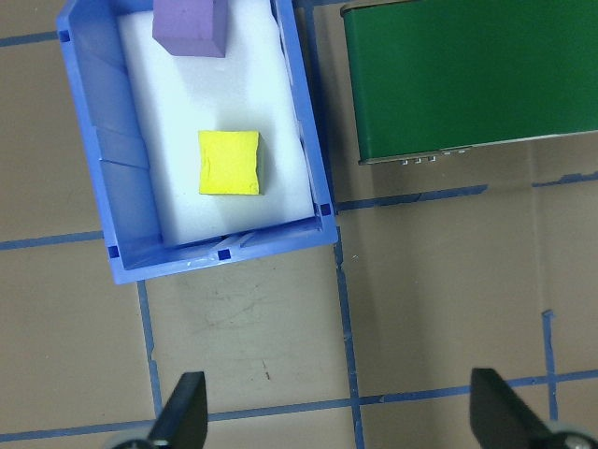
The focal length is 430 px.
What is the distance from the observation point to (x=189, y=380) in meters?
0.132

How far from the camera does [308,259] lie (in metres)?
0.522

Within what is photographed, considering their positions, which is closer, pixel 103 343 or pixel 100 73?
pixel 100 73

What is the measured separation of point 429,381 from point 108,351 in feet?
1.304

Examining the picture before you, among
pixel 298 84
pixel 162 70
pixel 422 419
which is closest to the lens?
pixel 298 84

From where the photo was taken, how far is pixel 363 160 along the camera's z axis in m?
0.443

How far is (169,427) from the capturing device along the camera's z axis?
110 millimetres

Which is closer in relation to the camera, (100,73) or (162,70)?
(100,73)

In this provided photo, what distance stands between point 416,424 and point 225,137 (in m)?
0.412

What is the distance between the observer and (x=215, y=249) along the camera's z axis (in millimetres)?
393

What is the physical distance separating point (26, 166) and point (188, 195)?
0.665ft

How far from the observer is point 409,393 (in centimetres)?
53.2

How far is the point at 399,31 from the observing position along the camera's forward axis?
42.5 cm

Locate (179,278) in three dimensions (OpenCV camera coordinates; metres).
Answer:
(-0.150, 0.065, 0.527)

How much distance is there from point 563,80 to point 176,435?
1.547 ft

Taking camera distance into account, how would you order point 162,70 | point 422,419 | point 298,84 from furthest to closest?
point 422,419
point 162,70
point 298,84

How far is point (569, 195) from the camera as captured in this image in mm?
509

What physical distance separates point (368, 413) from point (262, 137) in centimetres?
35.8

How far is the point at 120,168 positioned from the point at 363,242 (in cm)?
28.1

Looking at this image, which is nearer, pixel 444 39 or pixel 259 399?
pixel 444 39

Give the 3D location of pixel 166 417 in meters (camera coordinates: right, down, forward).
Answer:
(-0.036, 0.051, 0.114)

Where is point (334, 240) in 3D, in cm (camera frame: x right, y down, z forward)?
(2.8, 1.4, 39.0)

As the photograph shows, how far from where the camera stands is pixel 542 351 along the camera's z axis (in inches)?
20.66
